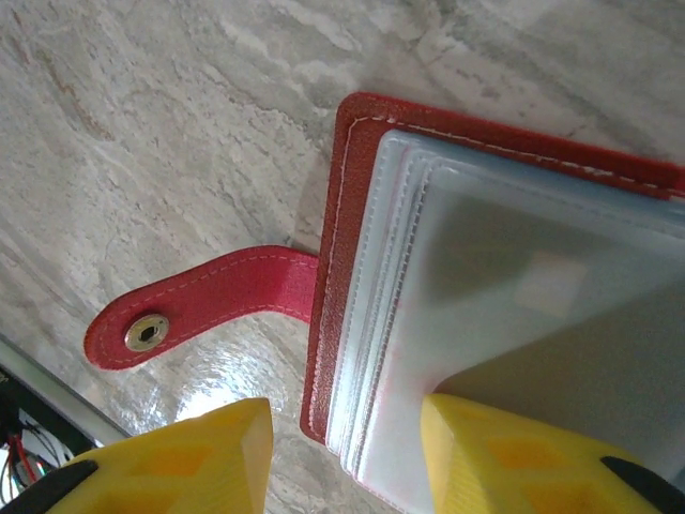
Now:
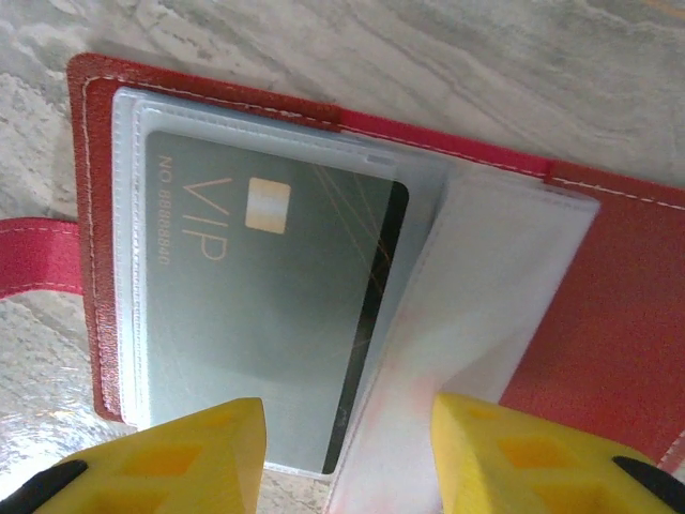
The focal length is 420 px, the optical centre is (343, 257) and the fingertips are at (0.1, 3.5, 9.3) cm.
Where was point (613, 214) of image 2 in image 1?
out of view
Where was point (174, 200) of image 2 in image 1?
[433, 261]
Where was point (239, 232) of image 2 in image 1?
[503, 306]
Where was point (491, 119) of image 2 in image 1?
out of view
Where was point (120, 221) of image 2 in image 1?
[363, 266]
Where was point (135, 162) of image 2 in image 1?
[396, 213]
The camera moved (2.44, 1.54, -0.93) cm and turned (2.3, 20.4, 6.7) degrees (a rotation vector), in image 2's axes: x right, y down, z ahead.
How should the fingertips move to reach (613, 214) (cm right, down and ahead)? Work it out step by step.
Match in image 1: out of view, so can't triangulate
Depth by eye ≈ 8.7 cm
Right of the camera = (x - centre x) * depth / focal length = (613 - 343) * 8.7 / 420 = 5.6 cm
Down from the camera = (y - centre y) * depth / focal length = (214 - 257) * 8.7 / 420 = -0.9 cm
From the fingertips = (right, down, depth) - fingertips = (5.6, -0.9, 8.7) - (0.1, 3.5, 9.3) = (5.5, -4.4, -0.6) cm
Between the fingers? no
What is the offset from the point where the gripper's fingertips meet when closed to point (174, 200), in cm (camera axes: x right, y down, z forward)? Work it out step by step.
Match in image 1: (433, 261)
Lens distortion: small
Without the rotation = (433, 261) rotated by (-2.3, -20.4, -6.7) degrees = (283, 276)
Disparity in x = 283 - 174 = 109 px
Pixels from centre = 283 - 343 = -60 px
Depth = (focal length * move right - pixels from centre * move ahead) / disparity = (420 * 2.44 - (-60) * (-0.93)) / 109 = (1024.8 - 55.8) / 109 = 969 / 109 = 8.9 cm
Right of the camera = (x - centre x) * depth / focal length = (174 - 343) * 8.9 / 420 = -3.6 cm
Down from the camera = (y - centre y) * depth / focal length = (200 - 257) * 8.9 / 420 = -1.2 cm
From the fingertips = (right, down, depth) - fingertips = (-3.6, -1.2, 8.9) - (0.1, 3.5, 9.3) = (-3.7, -4.7, -0.4) cm
Between the fingers? no
